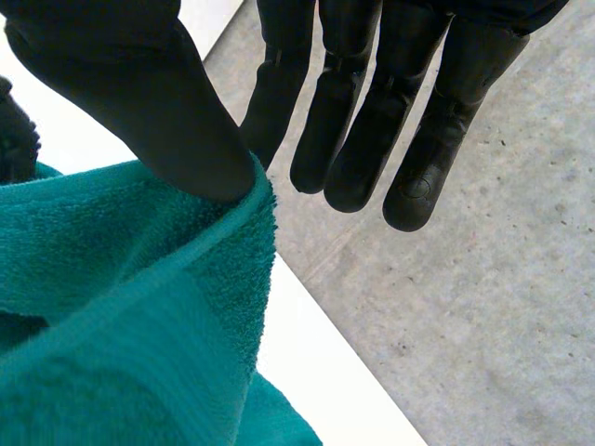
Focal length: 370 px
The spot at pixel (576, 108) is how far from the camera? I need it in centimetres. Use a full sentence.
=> In this image, the depth of the spot at pixel (576, 108) is roughly 53.1 cm.
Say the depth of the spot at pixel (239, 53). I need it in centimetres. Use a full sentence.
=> The spot at pixel (239, 53) has a depth from the camera of 86.1 cm.
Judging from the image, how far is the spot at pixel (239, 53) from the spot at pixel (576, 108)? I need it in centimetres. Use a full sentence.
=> Taking depth into account, the spot at pixel (239, 53) and the spot at pixel (576, 108) are 67.6 cm apart.
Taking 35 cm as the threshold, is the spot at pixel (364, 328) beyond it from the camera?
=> yes
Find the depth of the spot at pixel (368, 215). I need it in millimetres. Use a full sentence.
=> Relative to the camera, the spot at pixel (368, 215) sits at a depth of 679 mm.
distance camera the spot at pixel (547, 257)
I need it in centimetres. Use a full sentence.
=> The camera sees the spot at pixel (547, 257) at a depth of 53.7 cm.
